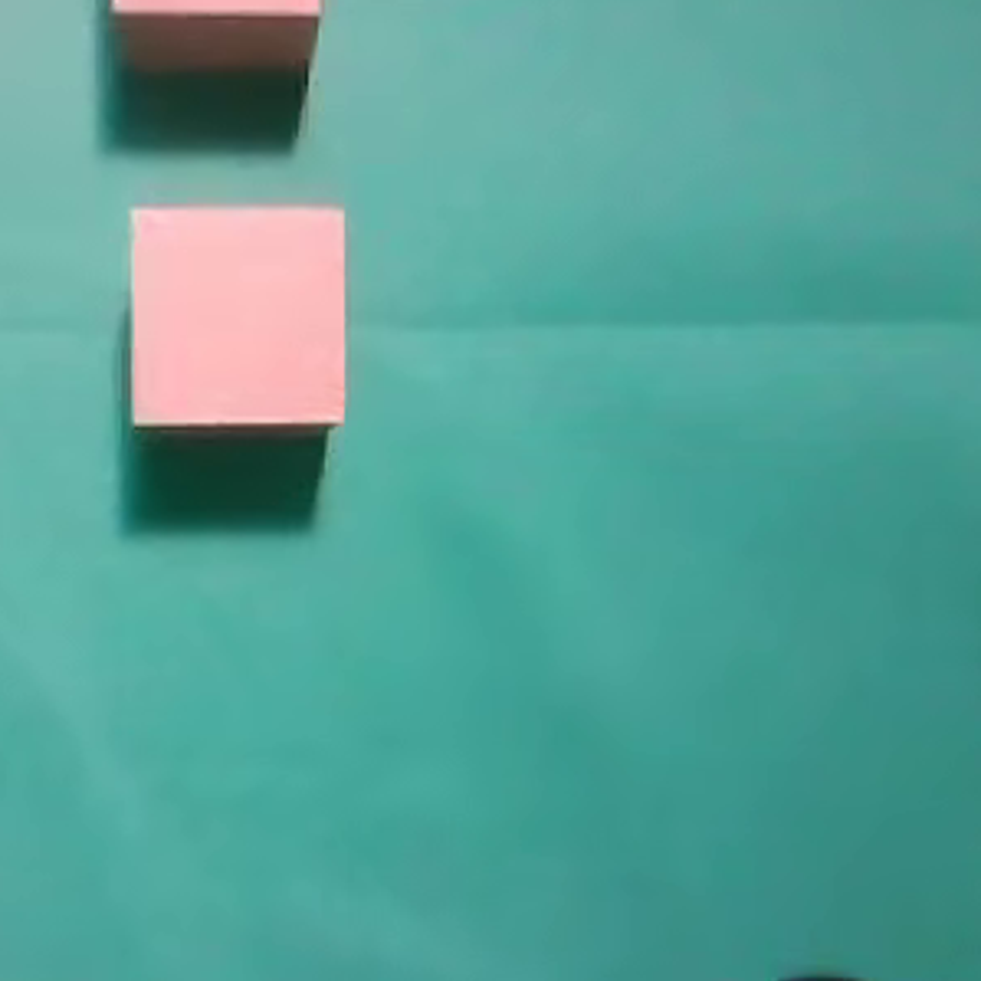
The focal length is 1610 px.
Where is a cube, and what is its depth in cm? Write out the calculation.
Pixel: (237, 287)
Opposite edges: (239, 211), (239, 428)
Apparent size = 428 − 211 = 217 px
Actual size ≈ 3.1 cm
Distance = focal length × actual size / apparent size = 1610 × 3.1 / 217 = 23.0 cm
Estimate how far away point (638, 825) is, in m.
0.264
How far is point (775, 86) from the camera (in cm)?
26.3
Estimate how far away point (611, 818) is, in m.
0.263
